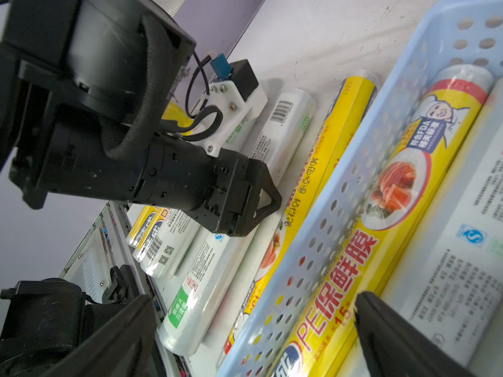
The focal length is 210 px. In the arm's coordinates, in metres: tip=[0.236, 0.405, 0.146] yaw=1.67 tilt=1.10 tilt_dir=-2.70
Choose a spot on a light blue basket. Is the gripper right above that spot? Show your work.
Light blue basket: pixel (500, 35)
Where the gripper would land: (317, 311)
Gap right in the image ≈ 0.159 m
Gap up in the image ≈ 0.153 m
Image right, in the arm's axes = (cos(yaw), sin(yaw)) = (cos(1.67), sin(1.67)) = (-0.099, 0.995)
Image up, in the arm's axes = (-sin(yaw), cos(yaw)) = (-0.995, -0.099)
Move = gap right · image right + gap up · image up = 0.159 · (-0.099, 0.995) + 0.153 · (-0.995, -0.099) = (-0.168, 0.143) m
Goal = tip + move = (0.236, 0.405) + (-0.168, 0.143) = (0.068, 0.548) m
Length of the move = √((-0.168)² + 0.143²) = 0.221 m
Lined up (within 0.02 m)? 0.221 ≥ 0.02, so no
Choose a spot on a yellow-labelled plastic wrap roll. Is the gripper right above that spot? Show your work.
Yellow-labelled plastic wrap roll: pixel (323, 336)
Where the gripper would land: (317, 311)
Gap right in the image ≈ 0.001 m
Gap up in the image ≈ -0.015 m
Image right, in the arm's axes = (cos(yaw), sin(yaw)) = (cos(1.67), sin(1.67)) = (-0.099, 0.995)
Image up, in the arm's axes = (-sin(yaw), cos(yaw)) = (-0.995, -0.099)
Move = gap right · image right + gap up · image up = 0.001 · (-0.099, 0.995) + (-0.015) · (-0.995, -0.099) = (0.015, 0.002) m
Goal = tip + move = (0.236, 0.405) + (0.015, 0.002) = (0.251, 0.407) m
Length of the move = √(0.015² + 0.002²) = 0.015 m
Lined up (within 0.02 m)? 0.015 < 0.02, so yes
